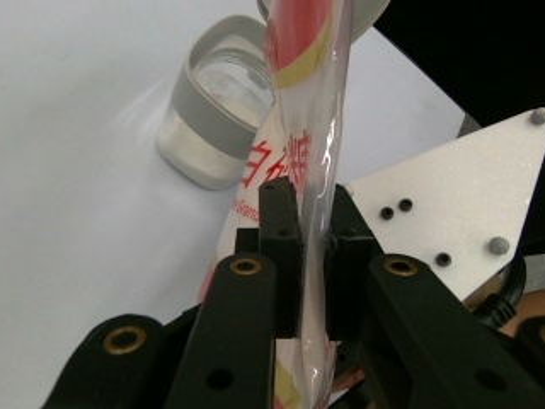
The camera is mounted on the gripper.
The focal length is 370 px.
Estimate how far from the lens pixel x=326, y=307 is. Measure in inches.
3.2
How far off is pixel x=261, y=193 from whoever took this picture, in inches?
4.1
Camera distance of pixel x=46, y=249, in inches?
9.3
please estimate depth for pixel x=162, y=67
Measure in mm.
313
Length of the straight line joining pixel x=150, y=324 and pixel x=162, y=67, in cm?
29.5
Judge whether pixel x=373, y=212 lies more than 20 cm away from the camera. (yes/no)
No.
